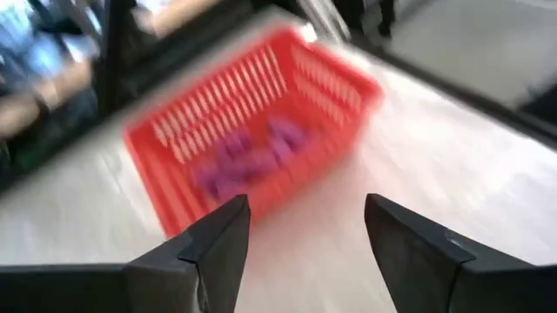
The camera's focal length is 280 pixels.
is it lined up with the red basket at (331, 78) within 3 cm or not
No.

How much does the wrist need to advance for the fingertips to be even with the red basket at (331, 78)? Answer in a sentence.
Depth-wise, along the approach, the red basket at (331, 78) lies in front of the fingers by 10.6 cm.

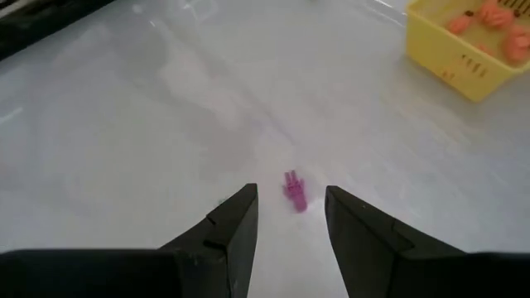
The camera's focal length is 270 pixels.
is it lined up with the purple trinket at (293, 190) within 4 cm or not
No.

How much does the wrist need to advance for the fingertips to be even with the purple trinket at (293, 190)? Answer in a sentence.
Depth-wise, along the approach, the purple trinket at (293, 190) lies in front of the fingers by 12.1 cm.

